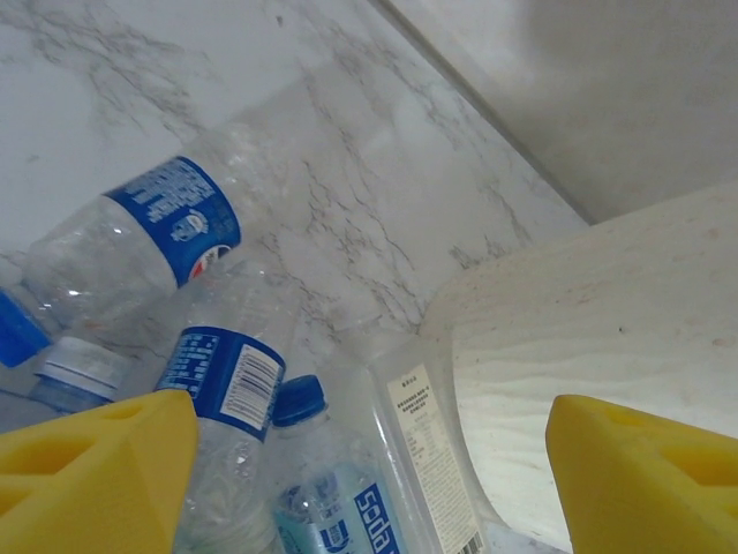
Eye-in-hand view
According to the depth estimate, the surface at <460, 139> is 44.3 cm from the camera.
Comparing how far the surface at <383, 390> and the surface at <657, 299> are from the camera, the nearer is the surface at <657, 299>.
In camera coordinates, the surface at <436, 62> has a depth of 44.8 cm.
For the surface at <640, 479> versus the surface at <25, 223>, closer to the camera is the surface at <640, 479>.
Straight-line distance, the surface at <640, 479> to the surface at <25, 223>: 26.3 cm.
